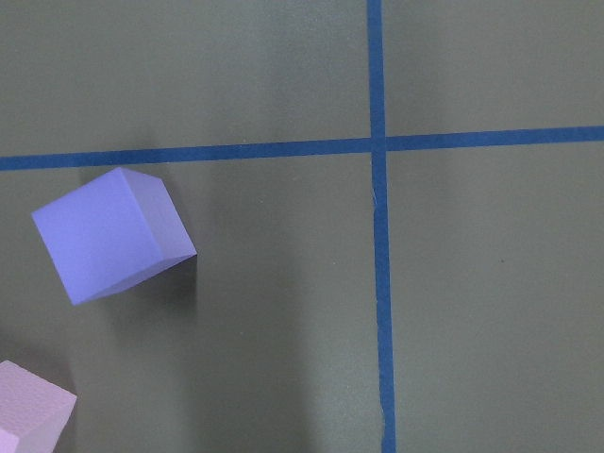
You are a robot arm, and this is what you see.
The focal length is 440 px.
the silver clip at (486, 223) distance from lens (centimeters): Not in frame.
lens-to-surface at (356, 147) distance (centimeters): 30.8
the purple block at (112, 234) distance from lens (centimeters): 25.7
